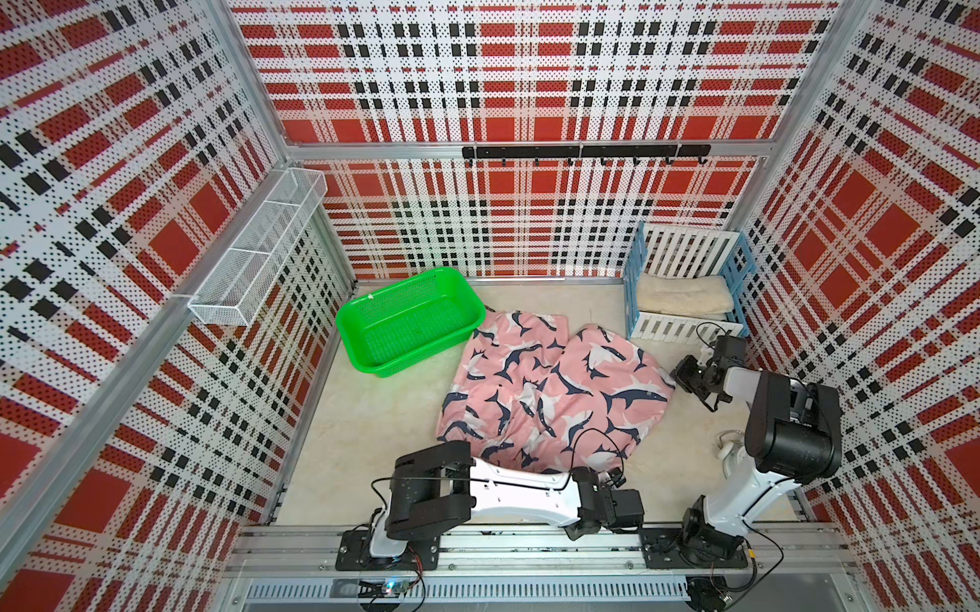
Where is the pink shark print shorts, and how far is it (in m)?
(521, 388), 0.967 m
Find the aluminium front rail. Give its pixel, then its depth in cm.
(465, 551), 75.9 cm
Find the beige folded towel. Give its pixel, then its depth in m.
(656, 293), 1.142 m
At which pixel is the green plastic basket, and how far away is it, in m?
(394, 329), 1.110 m
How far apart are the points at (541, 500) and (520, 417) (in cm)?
42.4
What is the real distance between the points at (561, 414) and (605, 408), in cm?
11.5
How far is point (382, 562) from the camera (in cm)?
63.8
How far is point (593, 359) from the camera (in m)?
1.028
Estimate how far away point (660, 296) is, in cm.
110.4
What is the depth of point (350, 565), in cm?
72.7
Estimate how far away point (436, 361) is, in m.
1.039
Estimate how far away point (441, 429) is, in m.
0.874
